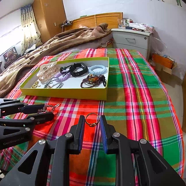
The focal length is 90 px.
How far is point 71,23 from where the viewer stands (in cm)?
144.0

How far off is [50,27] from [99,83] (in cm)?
213.9

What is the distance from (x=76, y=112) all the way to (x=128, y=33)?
87.2 cm

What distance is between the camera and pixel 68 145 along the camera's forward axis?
0.065 m

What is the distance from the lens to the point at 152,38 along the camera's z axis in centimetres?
68.7

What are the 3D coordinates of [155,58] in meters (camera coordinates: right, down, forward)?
(0.737, -0.416, 0.782)

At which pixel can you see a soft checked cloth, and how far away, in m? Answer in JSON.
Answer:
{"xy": [128, 91], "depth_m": 0.188}

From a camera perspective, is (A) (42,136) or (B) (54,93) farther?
(B) (54,93)

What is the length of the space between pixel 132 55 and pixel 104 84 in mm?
233

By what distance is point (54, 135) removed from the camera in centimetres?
13.5

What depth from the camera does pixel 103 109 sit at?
0.166m

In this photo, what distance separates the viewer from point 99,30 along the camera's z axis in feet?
2.556

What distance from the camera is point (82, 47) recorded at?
2.138 feet

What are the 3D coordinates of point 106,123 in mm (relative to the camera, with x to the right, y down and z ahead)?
(16, 36, 99)

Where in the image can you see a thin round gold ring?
(92, 119)

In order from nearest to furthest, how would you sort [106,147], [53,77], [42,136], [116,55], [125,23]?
[106,147] < [42,136] < [53,77] < [116,55] < [125,23]

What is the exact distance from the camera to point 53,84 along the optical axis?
243 mm

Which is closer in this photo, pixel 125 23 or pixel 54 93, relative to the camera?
pixel 54 93

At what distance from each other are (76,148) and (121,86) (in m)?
0.173
